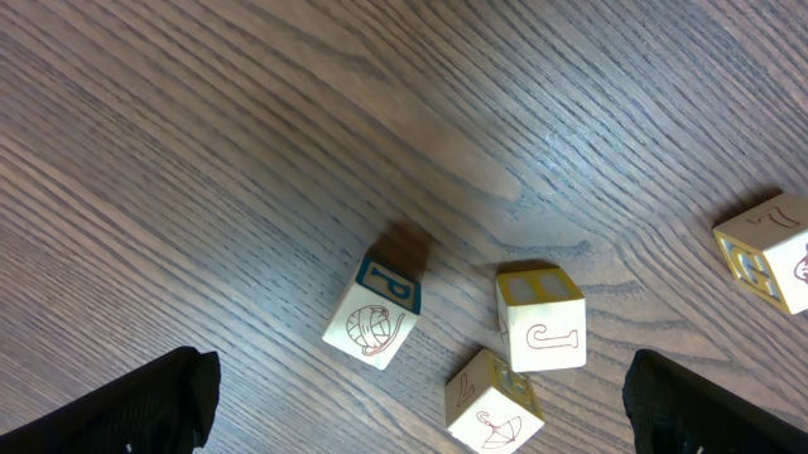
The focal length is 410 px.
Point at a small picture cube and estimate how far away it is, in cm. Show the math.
Location: (374, 317)
Edges: (355, 356), (397, 274)
Span in pixels = √((397 - 355)² + (356 - 274)²) = 92 px
Actual span ≈ 3.8 cm
Depth = focal length × actual span / span in pixels = 410 × 3.8 / 92 = 16.9 cm
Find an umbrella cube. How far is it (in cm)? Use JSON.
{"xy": [495, 416], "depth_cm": 17.4}
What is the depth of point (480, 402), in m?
0.172
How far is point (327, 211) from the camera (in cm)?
18.2
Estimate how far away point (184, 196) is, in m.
0.184
